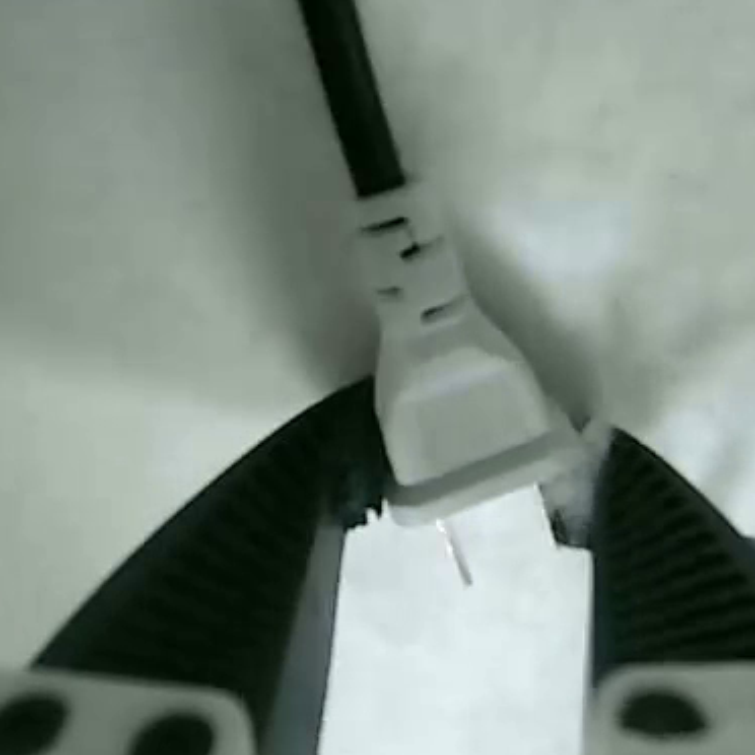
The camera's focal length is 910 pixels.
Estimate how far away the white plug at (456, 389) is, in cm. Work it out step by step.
True size: about 4.0 cm
Edges: (387, 194), (494, 496)
Size in the image = sqrt((494 - 387)^2 + (496 - 194)^2) = 320 px
Distance from the camera = focal length * true size / size in the image = 910 * 4.0 / 320 = 11.4 cm
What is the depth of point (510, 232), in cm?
11.5
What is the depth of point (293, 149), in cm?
10.3
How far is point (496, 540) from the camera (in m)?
0.14
